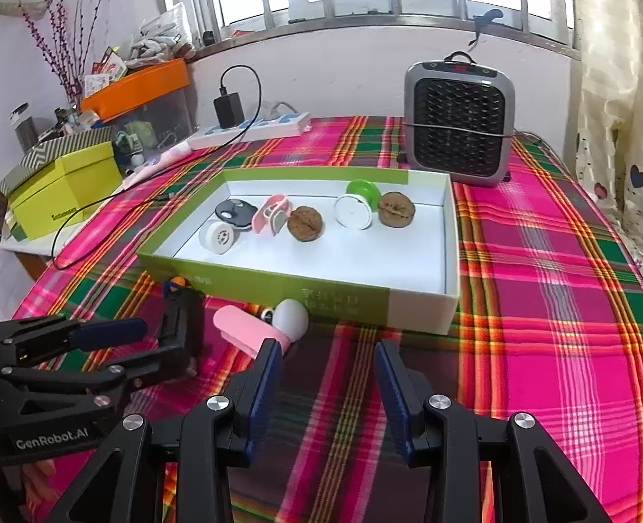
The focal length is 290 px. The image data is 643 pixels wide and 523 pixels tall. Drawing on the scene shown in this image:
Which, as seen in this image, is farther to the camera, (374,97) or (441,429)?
(374,97)

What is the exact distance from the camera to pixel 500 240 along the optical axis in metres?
0.216

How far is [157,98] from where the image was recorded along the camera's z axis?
1.657 feet

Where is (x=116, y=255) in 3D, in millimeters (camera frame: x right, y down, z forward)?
(-242, -10, 283)

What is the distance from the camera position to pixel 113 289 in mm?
237

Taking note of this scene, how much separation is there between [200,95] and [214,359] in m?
0.714

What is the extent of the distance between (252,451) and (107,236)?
1.244 ft

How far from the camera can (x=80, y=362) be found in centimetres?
17.4

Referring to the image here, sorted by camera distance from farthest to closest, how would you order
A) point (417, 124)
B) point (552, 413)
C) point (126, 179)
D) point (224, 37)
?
1. point (224, 37)
2. point (126, 179)
3. point (417, 124)
4. point (552, 413)

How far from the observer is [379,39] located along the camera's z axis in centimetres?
46.0

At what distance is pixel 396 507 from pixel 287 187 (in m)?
0.285

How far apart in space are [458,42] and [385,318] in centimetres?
58.5

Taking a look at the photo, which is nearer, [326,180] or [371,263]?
[371,263]

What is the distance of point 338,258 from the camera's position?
22.2 centimetres

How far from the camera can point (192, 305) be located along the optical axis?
0.181 m

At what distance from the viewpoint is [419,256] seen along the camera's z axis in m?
0.212

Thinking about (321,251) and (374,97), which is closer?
(321,251)

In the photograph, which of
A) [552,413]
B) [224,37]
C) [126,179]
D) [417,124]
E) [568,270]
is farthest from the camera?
[224,37]

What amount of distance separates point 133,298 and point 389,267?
22.2 centimetres

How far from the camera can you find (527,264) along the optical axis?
0.190 meters

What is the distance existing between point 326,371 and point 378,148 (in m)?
0.328

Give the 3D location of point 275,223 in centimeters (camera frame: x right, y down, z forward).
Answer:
(-4.0, -3.3, 25.2)

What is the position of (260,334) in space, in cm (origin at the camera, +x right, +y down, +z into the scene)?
(-3.4, 4.0, 15.5)
